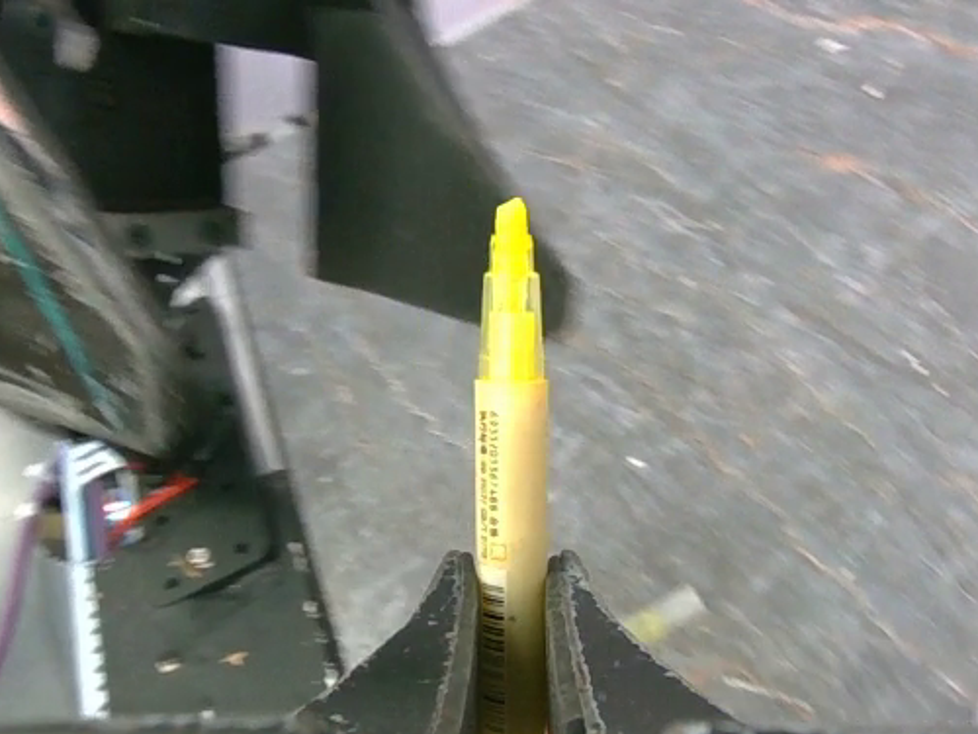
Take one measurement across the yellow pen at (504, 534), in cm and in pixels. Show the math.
Physical size ≈ 1.0 cm
Edges: (478, 534), (546, 534)
Apparent size = 546 − 478 = 68 px
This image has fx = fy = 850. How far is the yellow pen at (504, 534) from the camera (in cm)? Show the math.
Distance from the camera = focal length × physical size ÷ apparent size = 850 × 1.0 ÷ 68 = 12.5 cm
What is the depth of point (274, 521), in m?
0.432
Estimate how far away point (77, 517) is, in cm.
46.9
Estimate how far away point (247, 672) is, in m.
0.392
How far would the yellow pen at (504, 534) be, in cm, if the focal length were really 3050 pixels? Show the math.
Distance from the camera = focal length × physical size ÷ apparent size = 3050 × 1.0 ÷ 68 = 44.9 cm
